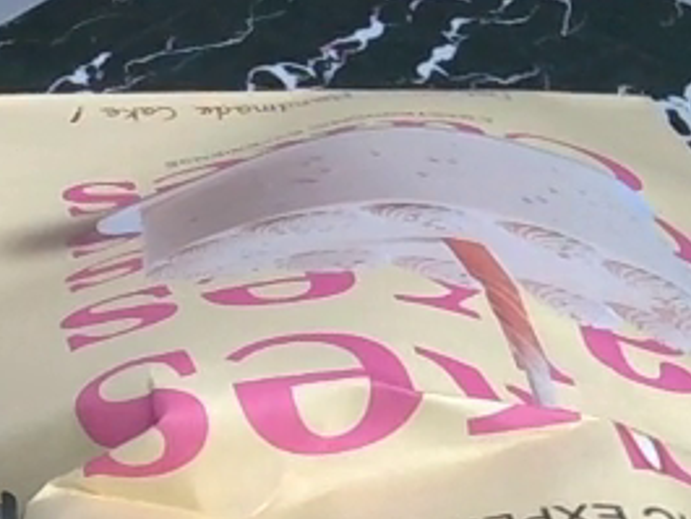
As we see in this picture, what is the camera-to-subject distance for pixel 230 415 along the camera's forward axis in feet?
0.472

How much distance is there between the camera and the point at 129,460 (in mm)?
139

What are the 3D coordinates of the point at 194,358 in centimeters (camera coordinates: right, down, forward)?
(-2.1, 1.4, 15.7)

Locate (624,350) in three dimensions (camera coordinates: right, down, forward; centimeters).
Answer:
(4.0, 1.4, 18.6)

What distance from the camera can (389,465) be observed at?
0.144 metres

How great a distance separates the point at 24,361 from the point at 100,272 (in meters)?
0.028

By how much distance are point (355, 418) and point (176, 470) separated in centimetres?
2.4

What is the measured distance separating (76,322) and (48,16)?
372mm

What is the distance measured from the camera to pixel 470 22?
1.872 ft

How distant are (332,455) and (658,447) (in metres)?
0.043

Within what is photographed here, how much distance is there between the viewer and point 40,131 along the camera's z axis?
0.250 m

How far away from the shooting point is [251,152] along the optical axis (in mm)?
231

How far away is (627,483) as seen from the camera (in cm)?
14.5

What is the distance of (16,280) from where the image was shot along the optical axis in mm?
193

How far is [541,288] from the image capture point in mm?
193

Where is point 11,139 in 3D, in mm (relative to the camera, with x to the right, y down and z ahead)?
(-73, -28, 248)
